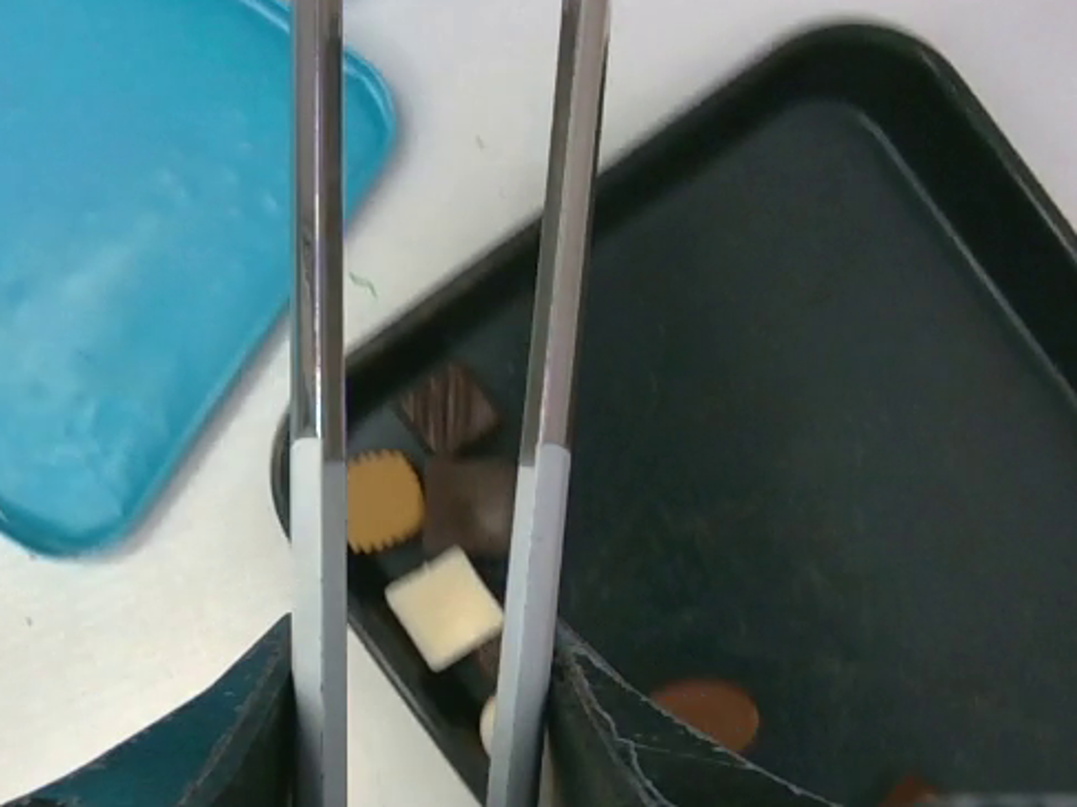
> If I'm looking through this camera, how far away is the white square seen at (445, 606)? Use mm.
about 286 mm
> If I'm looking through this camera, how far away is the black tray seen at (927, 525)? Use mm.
about 301 mm
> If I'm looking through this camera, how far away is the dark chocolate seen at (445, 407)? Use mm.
about 289 mm
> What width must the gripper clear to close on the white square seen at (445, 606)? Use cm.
about 2.7 cm
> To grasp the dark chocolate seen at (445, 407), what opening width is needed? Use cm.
about 2.3 cm
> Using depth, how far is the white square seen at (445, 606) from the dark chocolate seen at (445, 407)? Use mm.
about 60 mm
